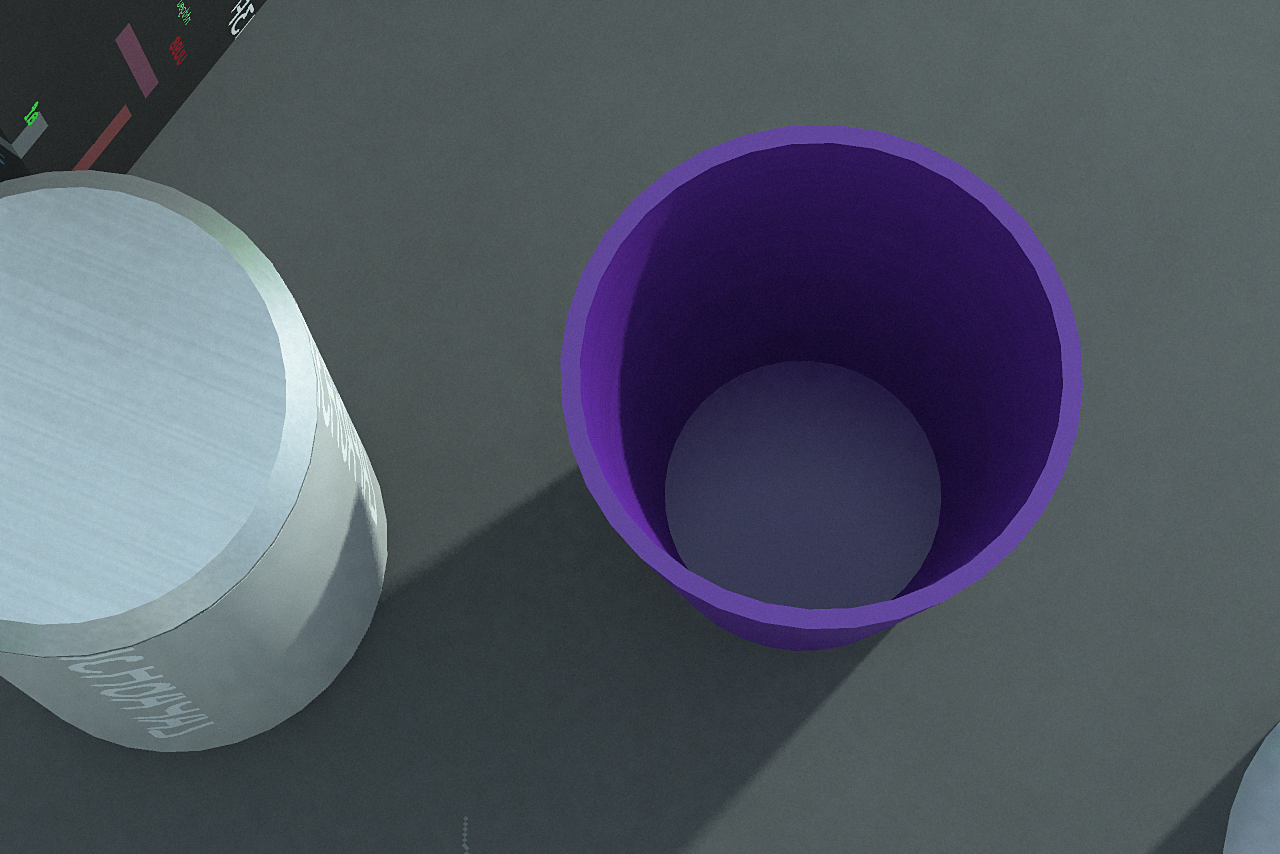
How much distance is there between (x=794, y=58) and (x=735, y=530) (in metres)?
0.09

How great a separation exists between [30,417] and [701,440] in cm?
14.6

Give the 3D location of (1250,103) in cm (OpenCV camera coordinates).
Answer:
(11.4, -6.0, 56.4)

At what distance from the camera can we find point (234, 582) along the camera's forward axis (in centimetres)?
43.7

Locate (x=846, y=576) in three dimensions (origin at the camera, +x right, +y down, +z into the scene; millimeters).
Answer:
(37, 27, 539)

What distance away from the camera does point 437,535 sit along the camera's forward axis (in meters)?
0.55

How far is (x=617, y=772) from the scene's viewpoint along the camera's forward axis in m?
0.54

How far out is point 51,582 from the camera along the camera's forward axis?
43.4 cm

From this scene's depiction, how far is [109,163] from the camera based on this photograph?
1.815 ft

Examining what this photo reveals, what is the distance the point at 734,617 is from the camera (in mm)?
465

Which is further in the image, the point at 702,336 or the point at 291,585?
the point at 702,336

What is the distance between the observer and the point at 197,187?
56.4 cm

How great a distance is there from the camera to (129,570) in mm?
434

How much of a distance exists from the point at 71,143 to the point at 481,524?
0.327 ft

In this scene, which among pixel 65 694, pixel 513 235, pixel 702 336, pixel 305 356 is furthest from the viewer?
pixel 513 235

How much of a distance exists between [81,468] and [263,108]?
14.6 cm

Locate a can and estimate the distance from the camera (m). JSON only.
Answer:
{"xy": [169, 472], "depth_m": 0.437}

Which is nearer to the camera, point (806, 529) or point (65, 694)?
point (65, 694)
